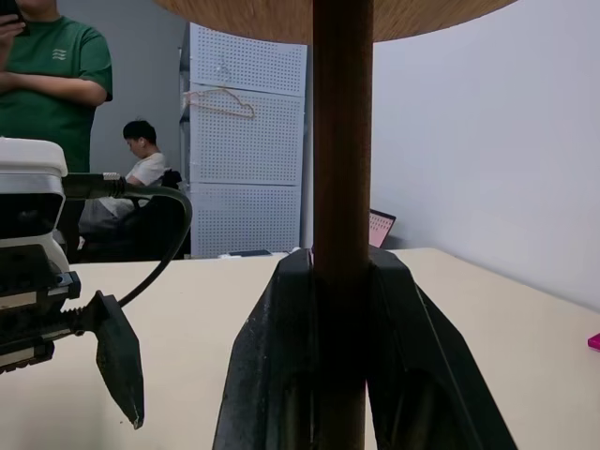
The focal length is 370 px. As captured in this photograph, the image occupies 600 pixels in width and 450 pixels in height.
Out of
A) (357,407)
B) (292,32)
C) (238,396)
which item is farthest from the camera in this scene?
(292,32)

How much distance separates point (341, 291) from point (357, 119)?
3.5 centimetres

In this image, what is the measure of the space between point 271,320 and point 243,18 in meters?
0.103

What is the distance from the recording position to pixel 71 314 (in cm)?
19.3

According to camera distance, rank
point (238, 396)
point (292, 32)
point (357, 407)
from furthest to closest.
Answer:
1. point (292, 32)
2. point (357, 407)
3. point (238, 396)

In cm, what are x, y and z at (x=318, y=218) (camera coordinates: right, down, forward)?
(0.5, -0.1, 7.7)

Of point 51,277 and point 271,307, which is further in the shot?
point 51,277

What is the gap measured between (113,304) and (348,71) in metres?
0.182

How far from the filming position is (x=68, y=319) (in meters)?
0.192

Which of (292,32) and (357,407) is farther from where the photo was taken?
(292,32)

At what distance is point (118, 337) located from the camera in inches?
7.04

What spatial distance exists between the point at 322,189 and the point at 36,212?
0.495ft

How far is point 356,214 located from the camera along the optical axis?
7.5 centimetres

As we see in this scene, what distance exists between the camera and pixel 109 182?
7.73 inches

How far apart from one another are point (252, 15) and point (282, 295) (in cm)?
9.6

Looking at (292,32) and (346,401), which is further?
(292,32)

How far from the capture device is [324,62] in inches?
2.93

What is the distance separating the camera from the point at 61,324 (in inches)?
7.16

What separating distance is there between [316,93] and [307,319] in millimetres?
45

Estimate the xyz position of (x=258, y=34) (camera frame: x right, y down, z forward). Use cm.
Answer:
(-1.4, -7.0, 13.6)

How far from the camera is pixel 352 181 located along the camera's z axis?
7.4cm

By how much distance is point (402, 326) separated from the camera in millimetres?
63

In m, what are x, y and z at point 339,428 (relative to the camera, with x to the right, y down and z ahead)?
(0.010, 0.045, 0.081)
